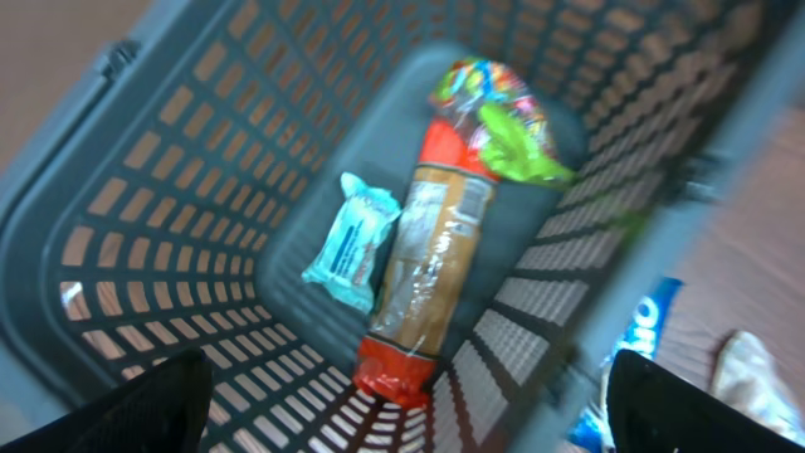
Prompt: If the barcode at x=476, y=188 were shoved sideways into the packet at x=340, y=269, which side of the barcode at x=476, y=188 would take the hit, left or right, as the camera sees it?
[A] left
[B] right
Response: A

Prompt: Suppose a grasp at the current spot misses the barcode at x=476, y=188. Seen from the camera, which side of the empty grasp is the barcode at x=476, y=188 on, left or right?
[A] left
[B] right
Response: B

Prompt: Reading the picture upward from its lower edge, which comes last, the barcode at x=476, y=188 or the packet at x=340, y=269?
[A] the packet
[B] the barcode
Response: B

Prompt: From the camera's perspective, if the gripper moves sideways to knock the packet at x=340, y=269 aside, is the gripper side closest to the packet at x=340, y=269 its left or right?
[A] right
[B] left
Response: B

